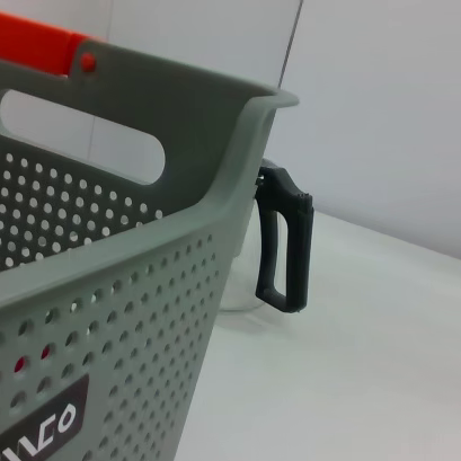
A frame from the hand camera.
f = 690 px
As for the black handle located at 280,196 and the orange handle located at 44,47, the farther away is the black handle.
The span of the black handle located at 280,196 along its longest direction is 10.7 centimetres.
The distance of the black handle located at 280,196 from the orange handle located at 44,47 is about 20.7 centimetres.
